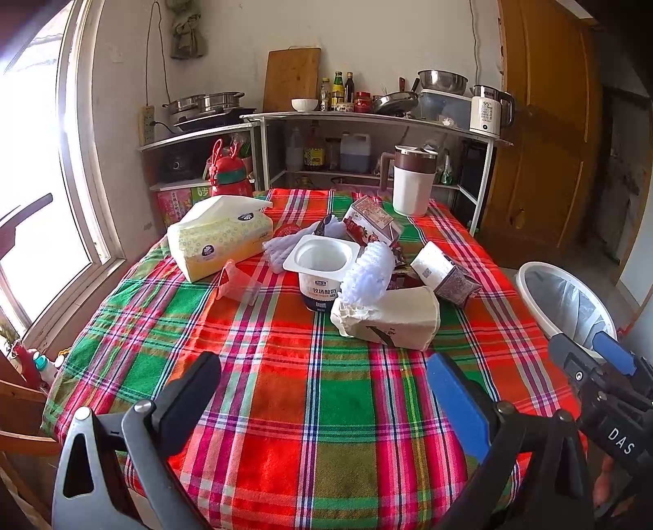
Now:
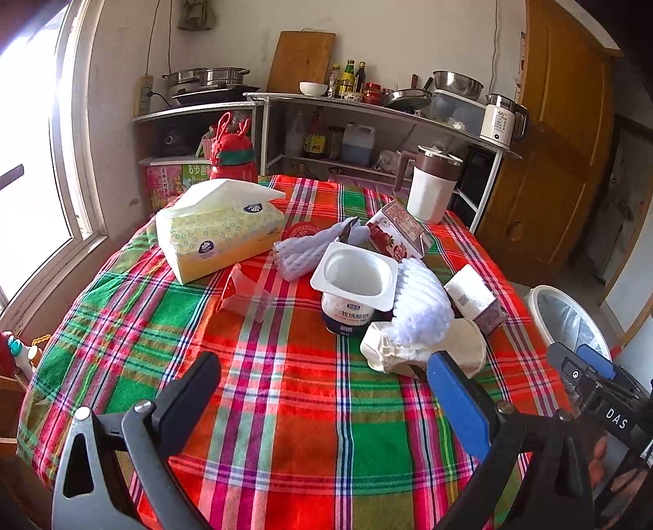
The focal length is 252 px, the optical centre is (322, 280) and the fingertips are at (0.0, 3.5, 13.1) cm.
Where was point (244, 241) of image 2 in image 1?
[240, 244]
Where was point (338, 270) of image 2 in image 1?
[312, 257]
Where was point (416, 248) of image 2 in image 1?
[385, 235]
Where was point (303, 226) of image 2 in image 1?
[287, 227]
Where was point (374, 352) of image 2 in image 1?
[337, 317]
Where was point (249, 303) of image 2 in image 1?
[244, 292]
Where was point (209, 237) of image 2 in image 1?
[209, 242]
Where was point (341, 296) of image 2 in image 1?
[308, 273]
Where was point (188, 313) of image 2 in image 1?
[195, 303]
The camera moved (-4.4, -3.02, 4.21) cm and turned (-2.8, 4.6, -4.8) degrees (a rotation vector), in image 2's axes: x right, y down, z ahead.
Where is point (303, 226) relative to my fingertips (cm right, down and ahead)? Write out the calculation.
Match in image 1: (287, 227)
Lens distortion: small
Without the rotation = (287, 227) rotated by (2.8, -4.6, 4.8) degrees = (271, 209)
Shift in x = 271 - 303 = -32 px
Pixels from centre = 271 - 322 = -51 px
Depth = (focal length × move right - pixels from centre × move ahead) / shift = (252 × (-4.4) - (-51) × 4.21) / (-32) = (-1108.8 - (-214.71)) / (-32) = -894.09 / (-32) = 27.9 cm
Right of the camera = (x - centre x) × depth / focal length = (303 - 322) × 27.9 / 252 = -2.1 cm
Down from the camera = (y - centre y) × depth / focal length = (226 - 280) × 27.9 / 252 = -6.0 cm
Offset = (right, down, depth) - fingertips = (-2.1, -6.0, 27.9) - (0.0, 3.5, 13.1) = (-2.1, -9.5, 14.8) cm
Is that point where the fingertips would close? no
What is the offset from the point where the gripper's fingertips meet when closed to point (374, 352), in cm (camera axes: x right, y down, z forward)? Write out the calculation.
Match in image 1: (337, 317)
Lens distortion: small
Without the rotation = (337, 317) rotated by (2.8, -4.6, 4.8) degrees = (314, 305)
Shift in x = 314 - 374 = -60 px
Pixels from centre = 314 - 322 = -8 px
Depth = (focal length × move right - pixels from centre × move ahead) / shift = (252 × (-4.4) - (-8) × 4.21) / (-60) = (-1108.8 - (-33.68)) / (-60) = -1075.12 / (-60) = 17.9 cm
Right of the camera ≈ 3.8 cm
Down from the camera ≈ 5.4 cm
Offset = (right, down, depth) - fingertips = (3.8, 5.4, 17.9) - (0.0, 3.5, 13.1) = (3.8, 1.9, 4.8) cm
Is that point where the fingertips would close? no
